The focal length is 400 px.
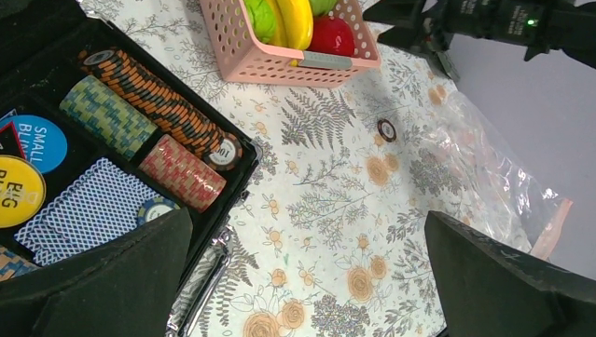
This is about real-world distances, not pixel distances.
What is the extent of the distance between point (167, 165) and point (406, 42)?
1.214 ft

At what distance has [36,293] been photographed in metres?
0.072

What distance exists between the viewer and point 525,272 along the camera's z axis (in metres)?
0.086

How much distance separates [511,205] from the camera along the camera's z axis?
0.798 meters

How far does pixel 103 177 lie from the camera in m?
0.323

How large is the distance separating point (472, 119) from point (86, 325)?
86.7cm

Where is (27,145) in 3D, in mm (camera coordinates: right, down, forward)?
(-206, -17, 310)

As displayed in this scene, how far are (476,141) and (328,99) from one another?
0.402m

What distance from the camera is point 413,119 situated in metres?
0.692

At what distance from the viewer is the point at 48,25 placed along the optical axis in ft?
1.077

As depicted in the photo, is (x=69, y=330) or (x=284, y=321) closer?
(x=69, y=330)

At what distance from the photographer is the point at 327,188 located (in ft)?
1.661

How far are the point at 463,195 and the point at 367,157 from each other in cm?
23.5

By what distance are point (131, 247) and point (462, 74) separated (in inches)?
35.39

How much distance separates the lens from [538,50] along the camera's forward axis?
16.60 inches

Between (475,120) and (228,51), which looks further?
(475,120)

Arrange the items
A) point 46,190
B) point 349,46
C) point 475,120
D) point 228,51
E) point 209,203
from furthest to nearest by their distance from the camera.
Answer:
1. point 475,120
2. point 349,46
3. point 228,51
4. point 209,203
5. point 46,190

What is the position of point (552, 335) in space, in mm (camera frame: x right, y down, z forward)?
(45, 30, 69)

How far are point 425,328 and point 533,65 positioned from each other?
567mm

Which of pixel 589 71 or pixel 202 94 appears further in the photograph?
pixel 589 71

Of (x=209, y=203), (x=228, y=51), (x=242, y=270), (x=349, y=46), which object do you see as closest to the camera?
(x=209, y=203)

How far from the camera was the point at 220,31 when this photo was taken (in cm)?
45.2

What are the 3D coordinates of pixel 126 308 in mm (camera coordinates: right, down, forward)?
(-43, 35, 100)
